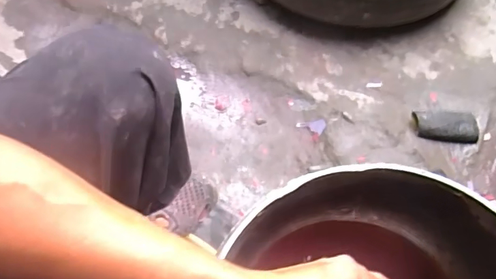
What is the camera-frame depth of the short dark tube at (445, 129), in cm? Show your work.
Edge pixels: (412, 123), (479, 128)
Physical size parallel to the image plane ≈ 12.6 cm
Apparent size = √((479 - 412)² + (128 - 123)²) = 67 px
Focal length ≈ 420 px
Distance = focal length · physical size / apparent size = 420 · 12.6 / 67 = 79.0 cm
